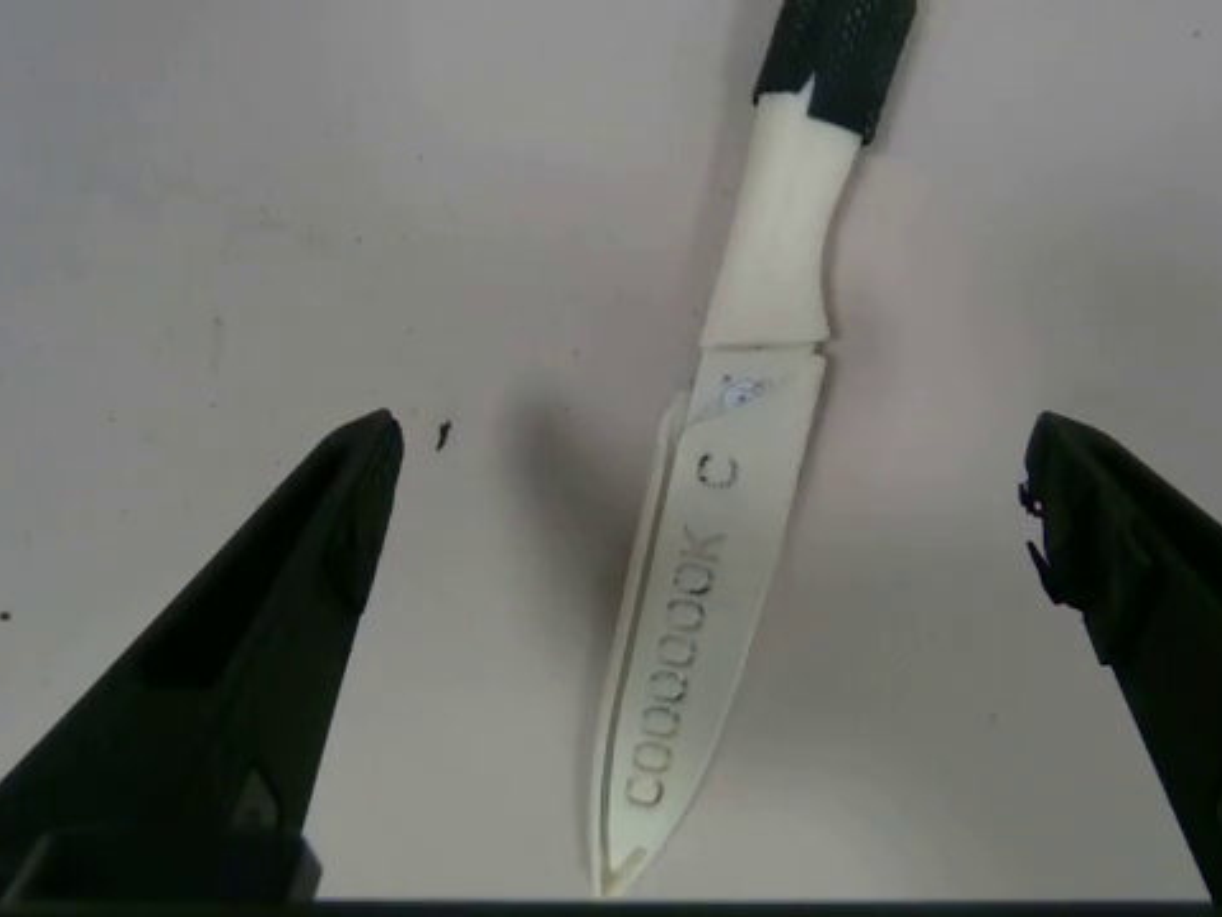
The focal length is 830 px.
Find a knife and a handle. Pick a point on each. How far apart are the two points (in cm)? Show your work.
Knife: pixel (731, 436), depth ≈ 15.0 cm
Handle: pixel (838, 36), depth ≈ 13.7 cm
Difference across the image ≈ 6.8 cm
Depth difference = 15.0 - 13.7 = 1.3 cm
Distance = √(difference across the image² + depth difference²) = √(6.8² + 1.3²) = 6.9 cm
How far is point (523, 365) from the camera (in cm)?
15.7
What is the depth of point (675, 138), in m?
0.15
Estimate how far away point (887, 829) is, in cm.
16.4
